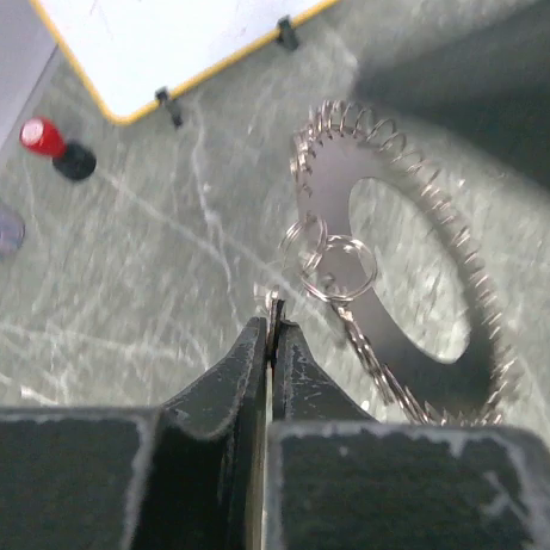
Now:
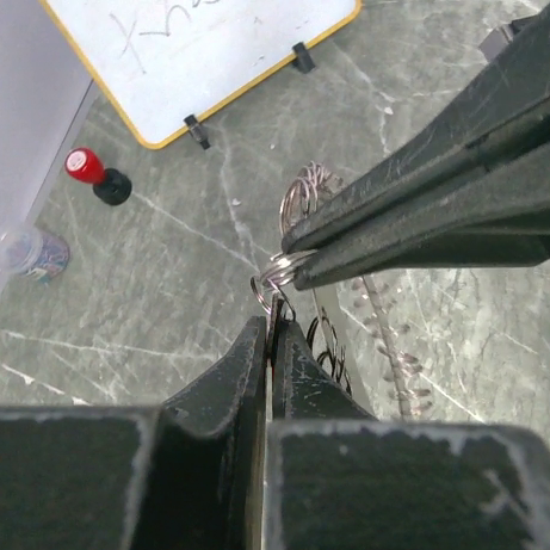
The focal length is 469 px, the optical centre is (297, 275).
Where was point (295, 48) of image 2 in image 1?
[280, 22]
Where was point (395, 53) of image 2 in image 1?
[388, 36]
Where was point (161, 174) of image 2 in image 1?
[128, 151]
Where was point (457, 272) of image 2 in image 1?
[436, 280]
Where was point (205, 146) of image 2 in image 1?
[178, 123]
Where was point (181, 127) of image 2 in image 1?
[152, 100]
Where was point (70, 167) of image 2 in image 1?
[26, 139]
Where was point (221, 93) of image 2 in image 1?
[197, 67]
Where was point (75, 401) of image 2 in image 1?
[24, 391]
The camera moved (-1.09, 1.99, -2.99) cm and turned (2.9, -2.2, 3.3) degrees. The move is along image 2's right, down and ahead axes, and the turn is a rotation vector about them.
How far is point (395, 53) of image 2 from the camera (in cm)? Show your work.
Match in image 1: (388, 36)
Lens distortion: small
Corrected for the turn = (388, 36) rotated by (-2.9, 2.2, -3.3) degrees = (391, 58)
Parallax in y = 58 - 53 = 5 px, too small to triangulate
Estimated depth ≈ 52.7 cm
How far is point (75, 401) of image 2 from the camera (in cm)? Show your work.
Match in image 1: (24, 391)
Lens distortion: small
Corrected for the turn = (24, 391) rotated by (-2.9, 2.2, -3.3) degrees = (52, 429)
Parallax in y = 429 - 401 = 28 px
Pixels from centre = 429 - 275 = 154 px
Depth = (focal length × move down - pixels from centre × move ahead) / parallax = (469 × 1.99 - 154 × (-2.99)) / 28 = (933.31 - (-460.46)) / 28 = 1393.77 / 28 = 49.8 cm
